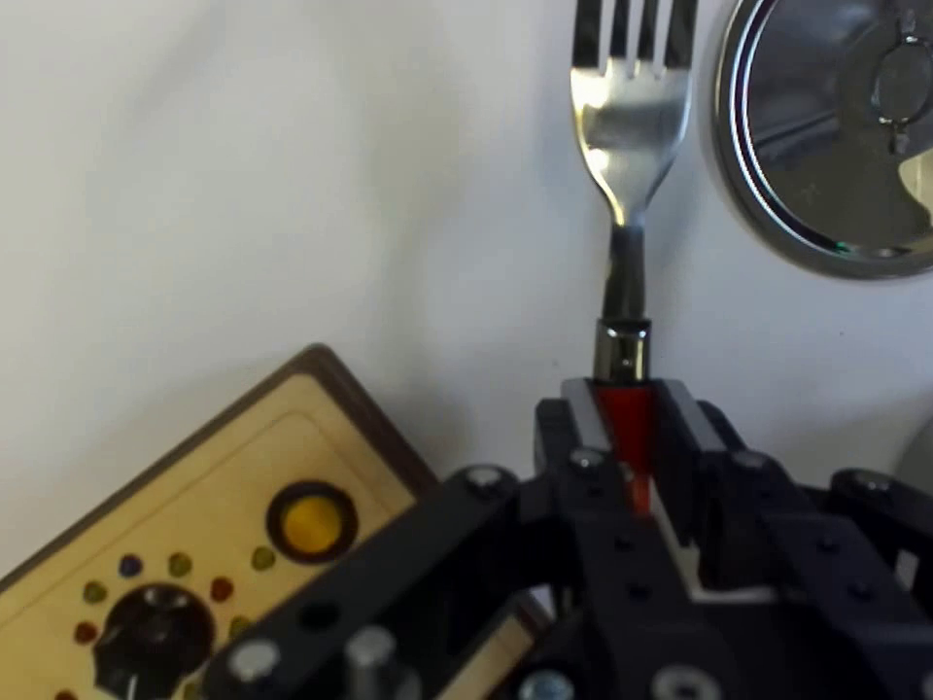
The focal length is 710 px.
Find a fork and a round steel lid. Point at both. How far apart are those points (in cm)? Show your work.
Fork: at (630, 100), depth: about 15.9 cm
Round steel lid: at (902, 103), depth: about 18.9 cm
Difference in the image plane: about 7.8 cm
Depth difference = 18.9 - 15.9 = 3.0 cm
Total distance = sqrt(difference in the image plane^2 + depth difference^2) = sqrt(7.8^2 + 3.0^2) = 8.4 cm
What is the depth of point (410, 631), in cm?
9.7
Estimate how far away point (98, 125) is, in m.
0.19
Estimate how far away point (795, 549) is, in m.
0.10
